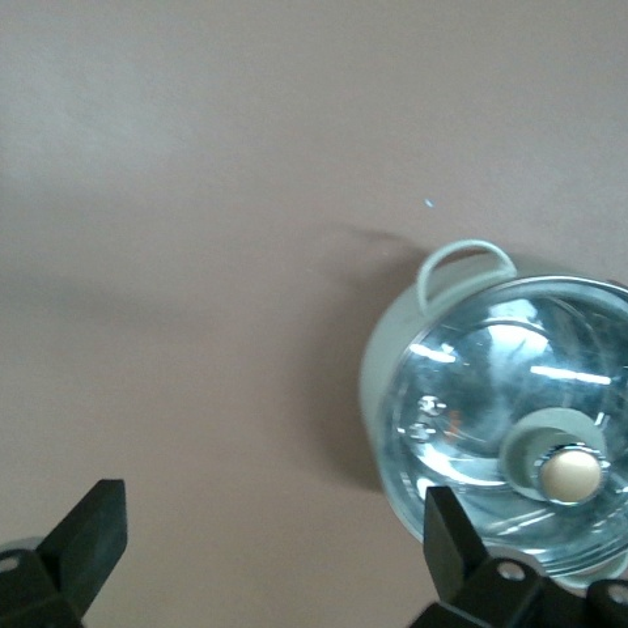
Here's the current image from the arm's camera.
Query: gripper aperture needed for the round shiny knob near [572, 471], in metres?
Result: 0.039m.
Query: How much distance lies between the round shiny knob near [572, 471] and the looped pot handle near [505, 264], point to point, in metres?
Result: 0.143m.
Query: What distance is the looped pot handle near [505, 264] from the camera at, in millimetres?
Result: 358mm.
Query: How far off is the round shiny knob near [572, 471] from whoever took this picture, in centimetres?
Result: 31.2cm.
